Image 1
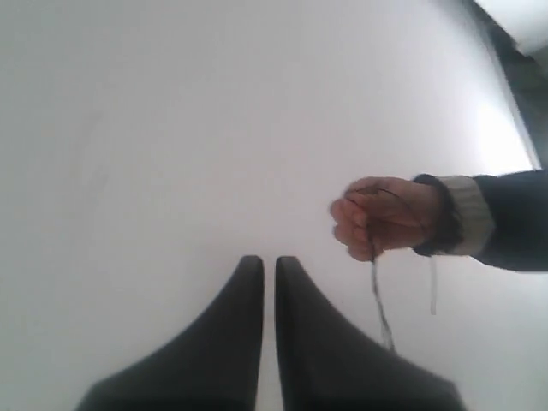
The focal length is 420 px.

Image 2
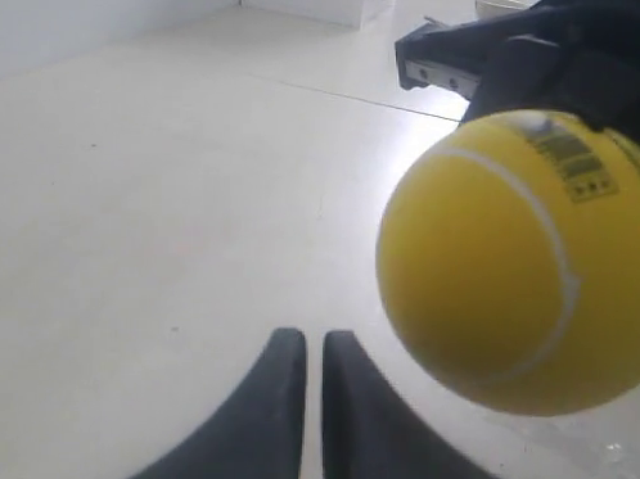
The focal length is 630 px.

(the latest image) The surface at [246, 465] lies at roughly 6.9 centimetres from the camera.
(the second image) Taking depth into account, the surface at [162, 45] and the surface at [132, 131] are 31.9 centimetres apart.
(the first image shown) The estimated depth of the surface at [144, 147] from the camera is 67.6 centimetres.
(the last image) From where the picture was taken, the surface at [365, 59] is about 95.1 centimetres away.
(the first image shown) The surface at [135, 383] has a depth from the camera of 5.4 centimetres.
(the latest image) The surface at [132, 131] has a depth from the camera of 60.8 centimetres.
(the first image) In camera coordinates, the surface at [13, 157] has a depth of 56.5 centimetres.
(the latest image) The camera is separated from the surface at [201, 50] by 88.4 centimetres.
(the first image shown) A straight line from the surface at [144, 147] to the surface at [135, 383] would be 65.6 centimetres long.
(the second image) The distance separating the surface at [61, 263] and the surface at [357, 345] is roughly 34.7 centimetres.
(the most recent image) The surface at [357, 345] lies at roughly 10.7 centimetres from the camera.
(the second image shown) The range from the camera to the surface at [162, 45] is 87.9 centimetres.
